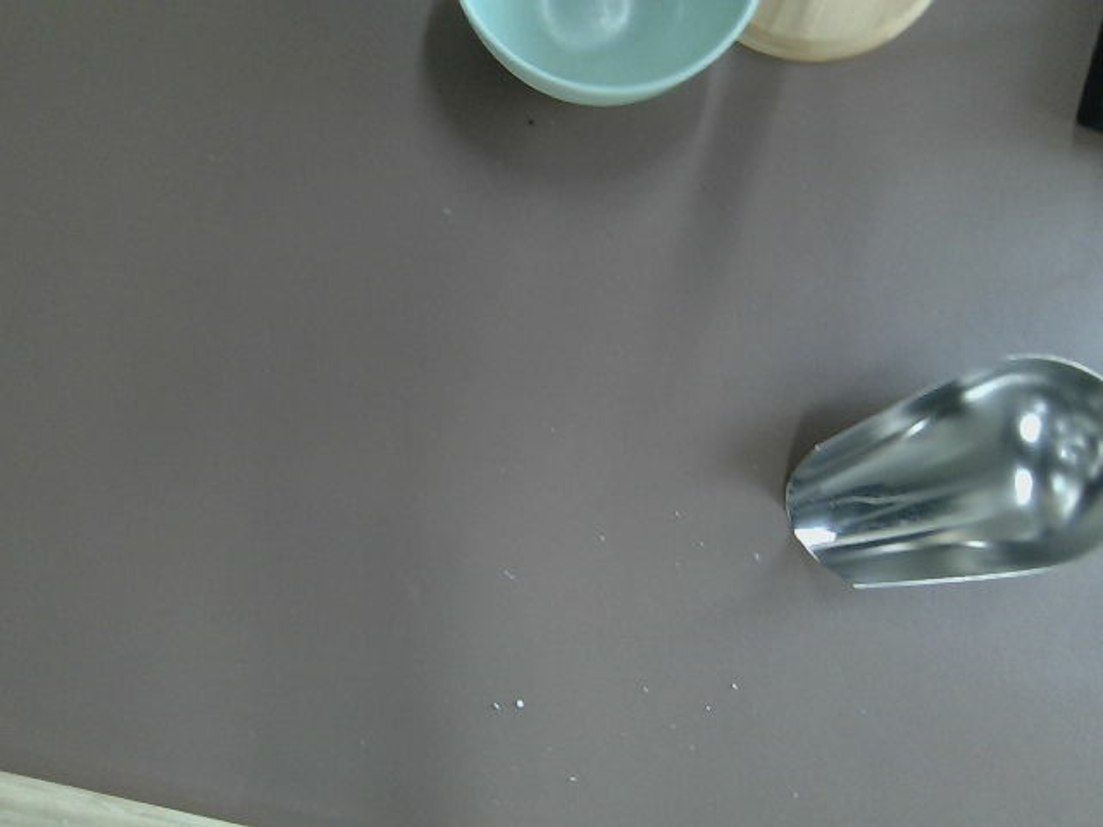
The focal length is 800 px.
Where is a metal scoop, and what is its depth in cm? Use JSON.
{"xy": [971, 481], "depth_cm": 36.0}
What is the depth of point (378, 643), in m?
0.37
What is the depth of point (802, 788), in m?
0.38
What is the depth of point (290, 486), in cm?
36.5
